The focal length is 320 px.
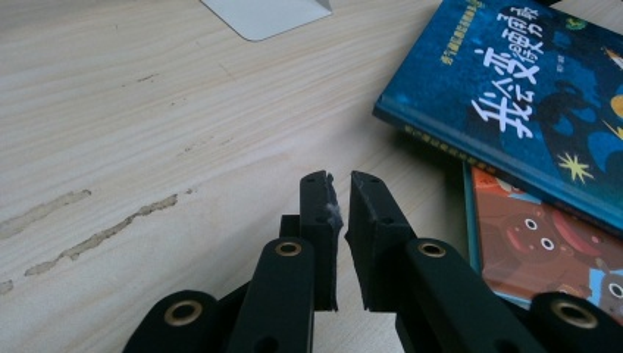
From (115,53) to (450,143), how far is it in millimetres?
199

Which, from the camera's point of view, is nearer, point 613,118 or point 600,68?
point 613,118

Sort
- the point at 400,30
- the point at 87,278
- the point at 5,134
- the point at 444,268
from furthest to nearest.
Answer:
the point at 400,30, the point at 5,134, the point at 87,278, the point at 444,268

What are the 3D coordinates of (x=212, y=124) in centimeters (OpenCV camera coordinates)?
(-5.5, -2.9, 17.7)

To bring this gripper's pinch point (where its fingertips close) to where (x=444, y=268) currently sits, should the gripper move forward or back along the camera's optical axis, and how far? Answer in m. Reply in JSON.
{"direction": "back", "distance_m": 0.049}

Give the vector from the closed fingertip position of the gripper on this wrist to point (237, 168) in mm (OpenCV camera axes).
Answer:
(-48, -12, 51)

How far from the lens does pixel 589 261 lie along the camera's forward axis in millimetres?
136

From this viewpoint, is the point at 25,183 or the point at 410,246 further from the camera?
the point at 25,183

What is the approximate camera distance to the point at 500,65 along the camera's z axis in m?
0.198

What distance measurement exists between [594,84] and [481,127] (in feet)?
0.357

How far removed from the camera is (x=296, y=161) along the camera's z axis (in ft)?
0.570

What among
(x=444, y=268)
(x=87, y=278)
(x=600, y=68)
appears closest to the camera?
(x=444, y=268)

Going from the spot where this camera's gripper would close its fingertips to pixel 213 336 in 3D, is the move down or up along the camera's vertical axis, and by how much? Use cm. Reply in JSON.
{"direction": "down", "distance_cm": 2.1}

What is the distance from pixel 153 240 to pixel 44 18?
171mm

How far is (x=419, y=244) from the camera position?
73 millimetres

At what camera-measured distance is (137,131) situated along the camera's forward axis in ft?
0.541

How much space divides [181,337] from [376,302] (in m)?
0.048

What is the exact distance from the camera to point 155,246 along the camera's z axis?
0.135 metres

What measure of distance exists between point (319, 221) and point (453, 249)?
32 millimetres

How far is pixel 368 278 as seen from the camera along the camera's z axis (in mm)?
81

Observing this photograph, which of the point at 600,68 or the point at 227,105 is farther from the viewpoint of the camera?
the point at 600,68

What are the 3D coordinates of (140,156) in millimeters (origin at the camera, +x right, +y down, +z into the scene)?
(-85, -10, 157)

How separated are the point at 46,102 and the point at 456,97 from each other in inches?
8.51

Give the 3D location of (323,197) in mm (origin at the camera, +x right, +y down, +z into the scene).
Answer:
(4, 6, 92)

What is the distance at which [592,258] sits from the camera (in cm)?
13.7

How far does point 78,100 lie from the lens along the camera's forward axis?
16.9 cm

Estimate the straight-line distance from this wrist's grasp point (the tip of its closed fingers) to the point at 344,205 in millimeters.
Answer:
52
